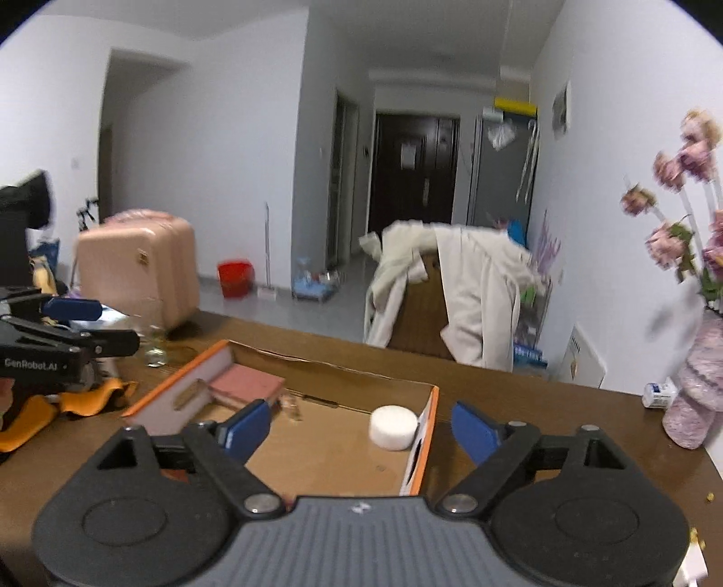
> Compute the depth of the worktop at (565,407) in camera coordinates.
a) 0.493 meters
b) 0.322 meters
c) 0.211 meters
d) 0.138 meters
a
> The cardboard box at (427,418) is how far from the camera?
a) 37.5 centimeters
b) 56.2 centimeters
a
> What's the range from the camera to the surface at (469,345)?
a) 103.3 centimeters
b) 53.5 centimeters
a
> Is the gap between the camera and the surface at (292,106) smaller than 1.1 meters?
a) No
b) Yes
a
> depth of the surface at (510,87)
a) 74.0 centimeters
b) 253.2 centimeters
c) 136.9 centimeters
b
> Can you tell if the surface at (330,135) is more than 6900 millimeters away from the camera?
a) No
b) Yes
a
